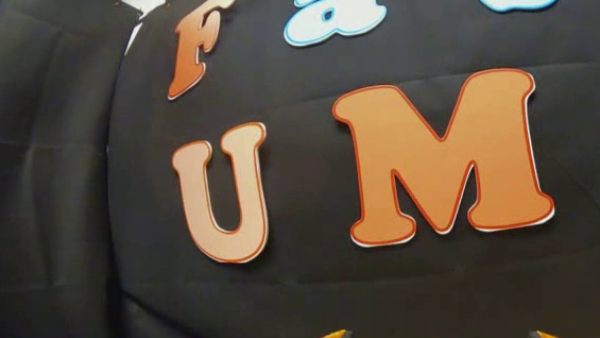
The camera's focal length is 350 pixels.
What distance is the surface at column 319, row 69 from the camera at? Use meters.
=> Roughly 0.707 meters from the viewpoint.
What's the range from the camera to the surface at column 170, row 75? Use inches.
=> It's 36.2 inches away.
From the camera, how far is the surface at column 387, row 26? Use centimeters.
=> 65.0 centimeters.
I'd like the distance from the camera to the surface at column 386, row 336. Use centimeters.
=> 63.2 centimeters or so.
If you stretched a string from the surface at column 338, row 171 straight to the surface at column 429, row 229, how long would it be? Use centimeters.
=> Close to 22.2 centimeters.
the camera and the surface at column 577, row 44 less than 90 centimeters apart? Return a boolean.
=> True
